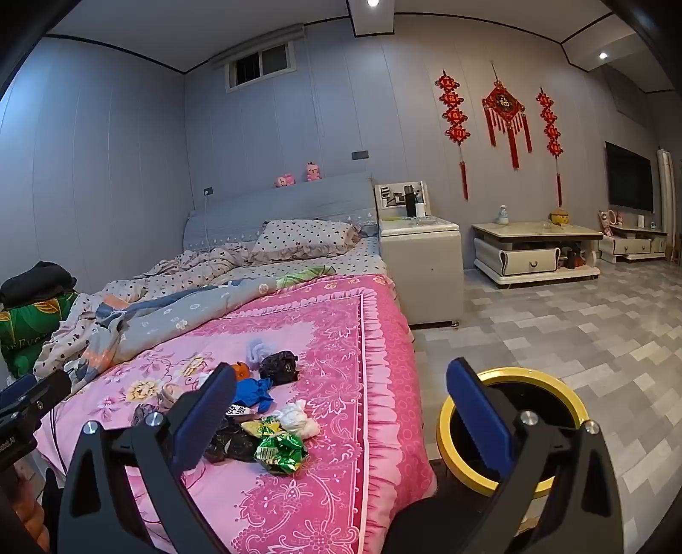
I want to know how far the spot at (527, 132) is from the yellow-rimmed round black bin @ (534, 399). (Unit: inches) 114.8
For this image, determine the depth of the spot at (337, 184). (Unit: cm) 221.9
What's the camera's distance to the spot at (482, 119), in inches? 76.4
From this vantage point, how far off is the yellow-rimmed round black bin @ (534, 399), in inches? 14.6
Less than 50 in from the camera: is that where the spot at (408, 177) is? no
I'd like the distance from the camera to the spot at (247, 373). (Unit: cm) 49.3
